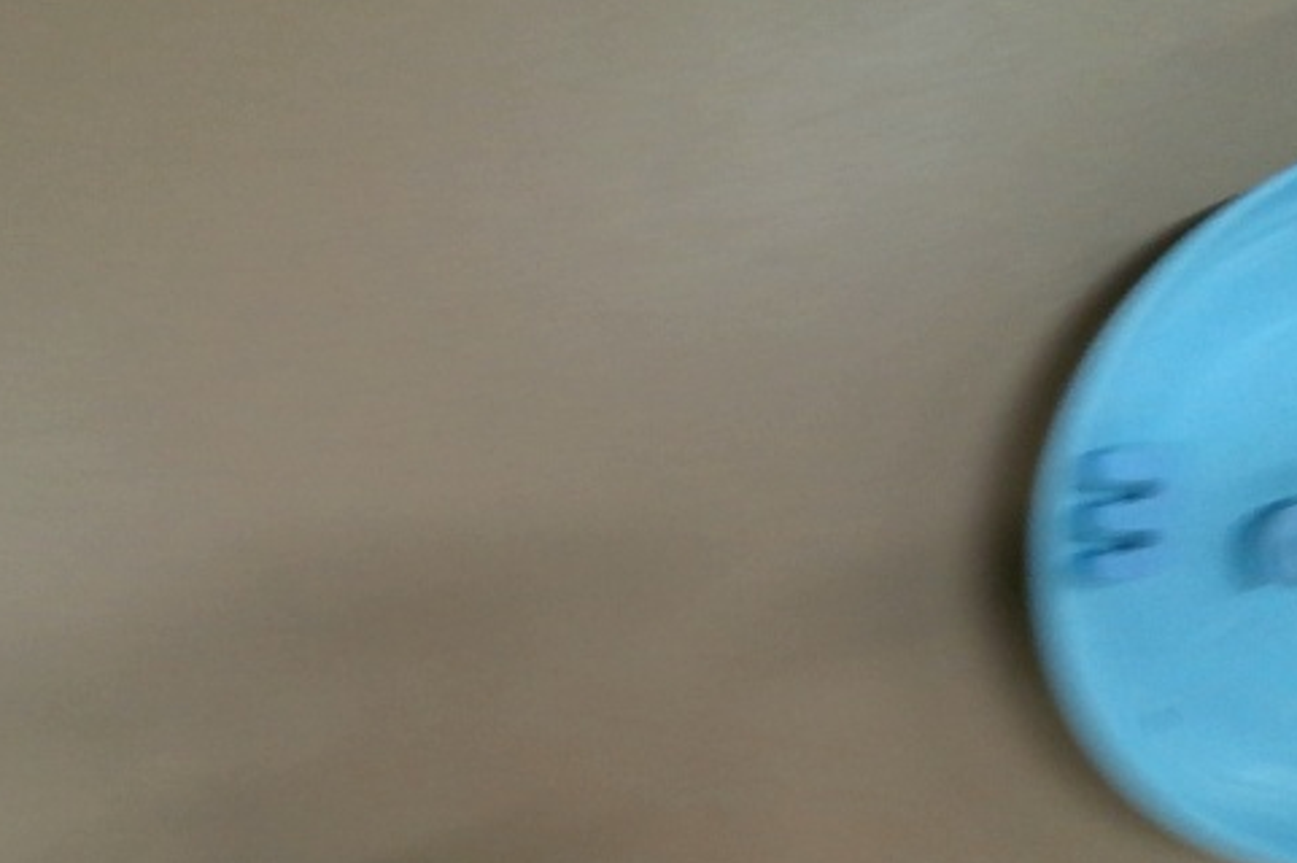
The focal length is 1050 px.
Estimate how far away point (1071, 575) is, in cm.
28.1
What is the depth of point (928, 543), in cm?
29.3
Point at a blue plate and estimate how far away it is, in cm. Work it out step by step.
Pixel: (1217, 492)
Edge pixels: (1214, 214), (1214, 850)
Apparent size = 850 − 214 = 636 px
Real size ≈ 16.8 cm
Depth = focal length × real size ÷ apparent size = 1050 × 16.8 ÷ 636 = 27.7 cm
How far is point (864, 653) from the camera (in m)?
0.300
